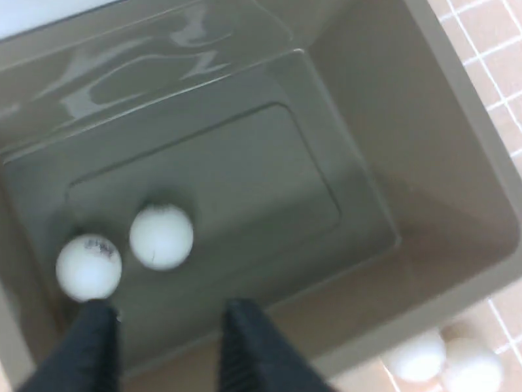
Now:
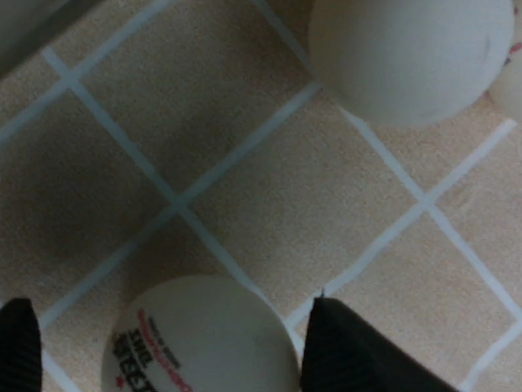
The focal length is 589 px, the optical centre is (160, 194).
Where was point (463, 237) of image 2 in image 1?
out of view
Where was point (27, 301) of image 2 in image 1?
on the gripper
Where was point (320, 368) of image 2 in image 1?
on the gripper
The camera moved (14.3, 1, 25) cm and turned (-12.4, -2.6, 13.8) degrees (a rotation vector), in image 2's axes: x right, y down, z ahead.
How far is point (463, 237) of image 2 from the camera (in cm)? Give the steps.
In image 1: out of view, so can't triangulate
Depth: about 15.1 cm
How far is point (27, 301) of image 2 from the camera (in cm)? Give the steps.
In image 1: it moves with the camera, so can't triangulate
Depth: about 11.2 cm
